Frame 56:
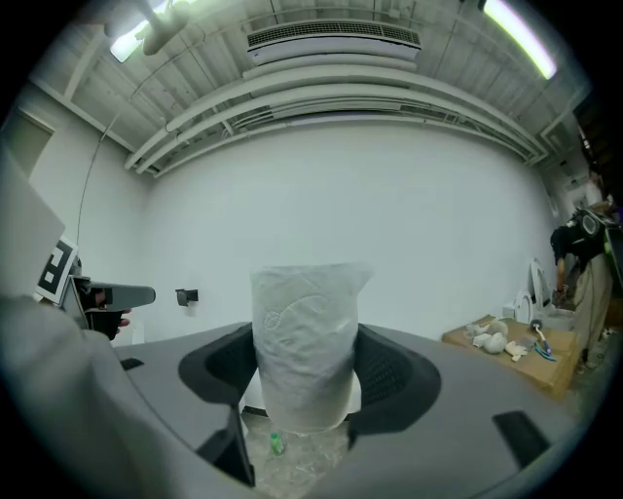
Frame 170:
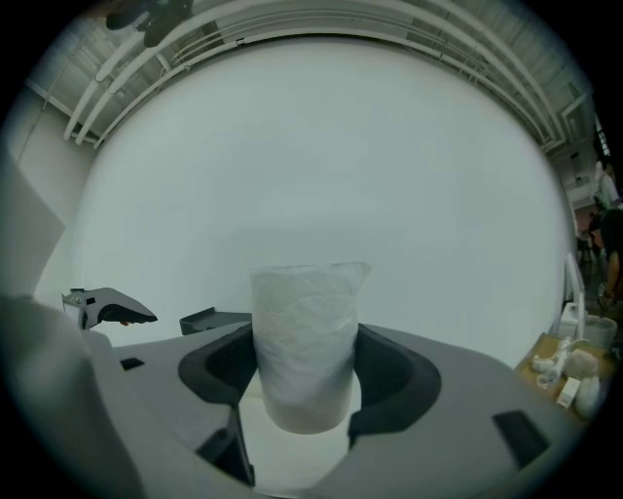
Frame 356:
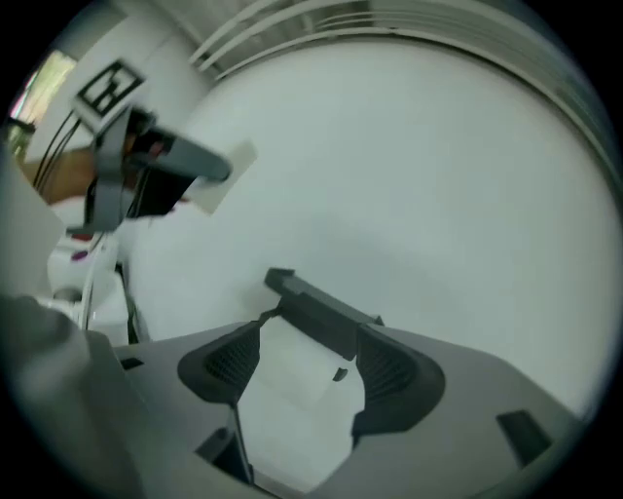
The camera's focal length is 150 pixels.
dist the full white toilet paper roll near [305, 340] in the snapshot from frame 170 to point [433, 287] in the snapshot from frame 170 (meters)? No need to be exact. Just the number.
0.32

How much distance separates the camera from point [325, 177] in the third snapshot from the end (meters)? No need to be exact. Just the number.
1.04

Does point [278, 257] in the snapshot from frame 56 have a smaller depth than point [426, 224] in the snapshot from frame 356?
No

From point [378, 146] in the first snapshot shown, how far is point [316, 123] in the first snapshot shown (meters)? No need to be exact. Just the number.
0.61

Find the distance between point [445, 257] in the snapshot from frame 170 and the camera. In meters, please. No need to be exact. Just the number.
0.26

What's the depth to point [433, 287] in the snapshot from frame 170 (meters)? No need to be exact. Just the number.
0.26

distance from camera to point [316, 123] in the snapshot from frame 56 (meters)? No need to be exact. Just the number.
1.13

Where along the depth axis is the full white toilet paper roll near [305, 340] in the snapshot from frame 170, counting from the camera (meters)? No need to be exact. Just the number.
0.08

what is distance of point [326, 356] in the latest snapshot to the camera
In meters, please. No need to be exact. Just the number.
0.23

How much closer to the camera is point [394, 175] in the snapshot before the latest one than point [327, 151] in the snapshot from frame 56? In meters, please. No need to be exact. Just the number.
0.79

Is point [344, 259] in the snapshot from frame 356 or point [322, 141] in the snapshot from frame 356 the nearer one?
point [344, 259] in the snapshot from frame 356

